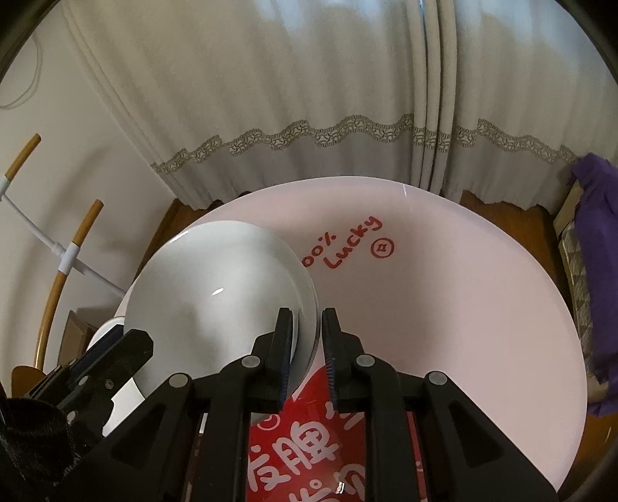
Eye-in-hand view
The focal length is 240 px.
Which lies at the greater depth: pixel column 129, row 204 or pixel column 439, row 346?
pixel column 129, row 204

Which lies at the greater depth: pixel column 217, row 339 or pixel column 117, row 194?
pixel column 117, row 194

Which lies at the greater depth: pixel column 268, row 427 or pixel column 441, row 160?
pixel column 441, row 160

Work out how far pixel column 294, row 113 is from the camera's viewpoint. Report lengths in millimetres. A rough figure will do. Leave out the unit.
765

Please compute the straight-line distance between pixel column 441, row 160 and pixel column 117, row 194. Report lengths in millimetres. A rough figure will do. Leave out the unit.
1591

